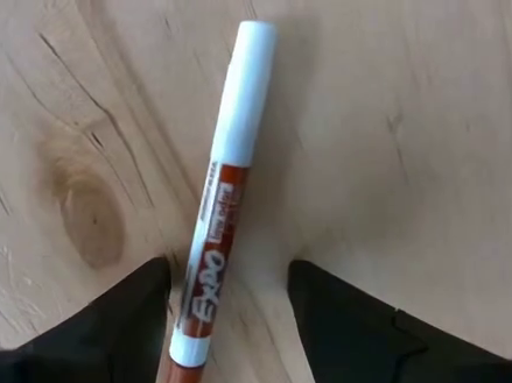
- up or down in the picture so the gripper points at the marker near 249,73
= up
